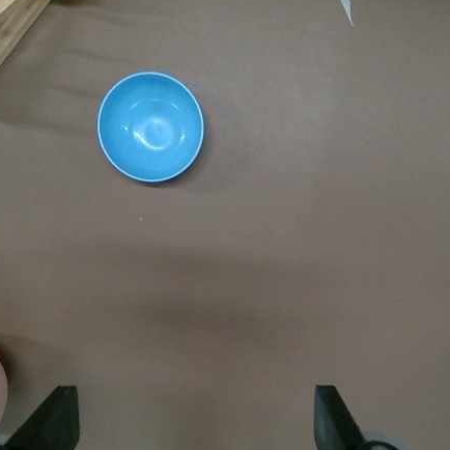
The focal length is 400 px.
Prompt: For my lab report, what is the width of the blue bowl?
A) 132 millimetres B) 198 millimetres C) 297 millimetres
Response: A) 132 millimetres

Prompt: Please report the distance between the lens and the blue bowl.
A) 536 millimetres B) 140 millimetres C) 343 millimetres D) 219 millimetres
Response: A) 536 millimetres

